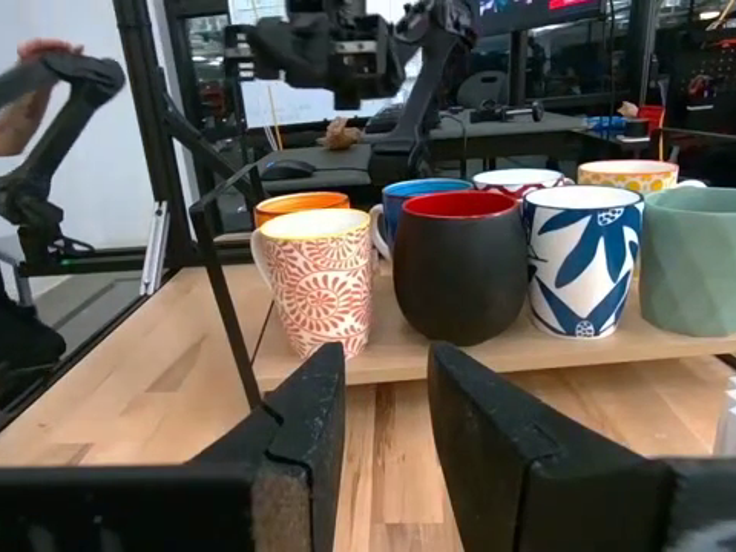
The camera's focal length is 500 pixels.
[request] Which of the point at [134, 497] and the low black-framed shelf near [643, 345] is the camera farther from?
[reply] low black-framed shelf near [643, 345]
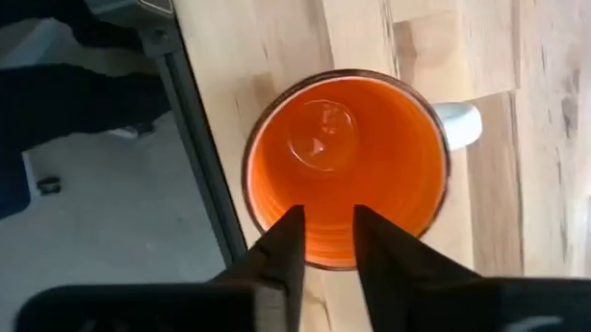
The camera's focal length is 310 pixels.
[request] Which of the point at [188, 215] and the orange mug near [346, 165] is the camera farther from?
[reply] point at [188, 215]
